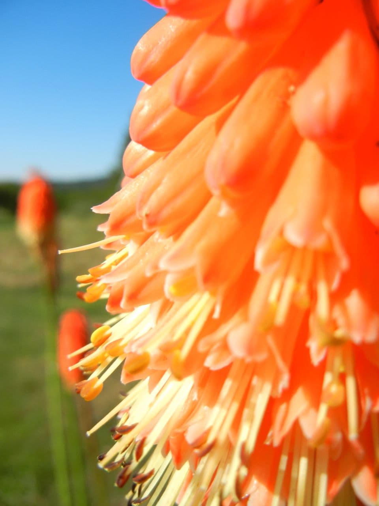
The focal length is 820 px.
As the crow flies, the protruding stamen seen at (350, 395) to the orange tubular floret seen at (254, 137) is 54 mm.
